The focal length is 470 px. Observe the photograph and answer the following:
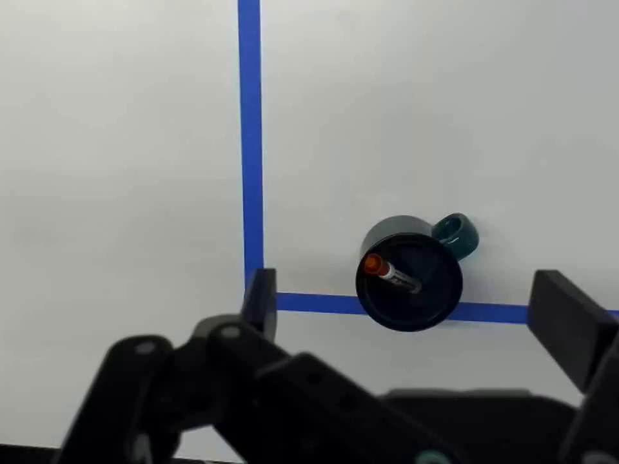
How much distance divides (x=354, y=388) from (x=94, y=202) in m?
0.56

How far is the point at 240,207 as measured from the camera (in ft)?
1.81

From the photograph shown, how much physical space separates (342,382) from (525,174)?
478mm

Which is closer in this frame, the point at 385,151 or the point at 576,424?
the point at 576,424

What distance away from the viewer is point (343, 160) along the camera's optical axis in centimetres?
52.1

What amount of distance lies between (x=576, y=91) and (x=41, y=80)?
574 millimetres

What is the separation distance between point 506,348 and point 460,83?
0.31 m

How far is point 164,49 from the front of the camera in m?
0.51

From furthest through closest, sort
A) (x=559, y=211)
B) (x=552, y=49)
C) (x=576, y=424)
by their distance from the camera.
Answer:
(x=559, y=211) > (x=552, y=49) > (x=576, y=424)

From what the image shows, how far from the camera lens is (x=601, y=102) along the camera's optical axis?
47.4 cm

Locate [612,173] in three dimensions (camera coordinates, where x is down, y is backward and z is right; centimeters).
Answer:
(-6.1, -49.3, 31.6)

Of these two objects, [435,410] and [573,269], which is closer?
[435,410]

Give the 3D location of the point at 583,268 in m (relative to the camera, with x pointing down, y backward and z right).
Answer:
(0.041, -0.525, 0.305)

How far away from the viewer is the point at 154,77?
51.9 cm

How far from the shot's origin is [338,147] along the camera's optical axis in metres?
0.52

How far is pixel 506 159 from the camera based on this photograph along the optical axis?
50.1 centimetres

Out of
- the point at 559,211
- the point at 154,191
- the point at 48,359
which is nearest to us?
the point at 559,211

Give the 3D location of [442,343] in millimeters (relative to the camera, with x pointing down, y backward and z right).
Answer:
(135, -571, 160)

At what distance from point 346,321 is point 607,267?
0.30m

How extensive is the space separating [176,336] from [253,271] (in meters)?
0.14

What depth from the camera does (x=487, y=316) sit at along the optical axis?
21.83 inches

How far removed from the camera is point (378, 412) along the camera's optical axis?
81 mm

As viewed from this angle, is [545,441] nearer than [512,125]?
Yes
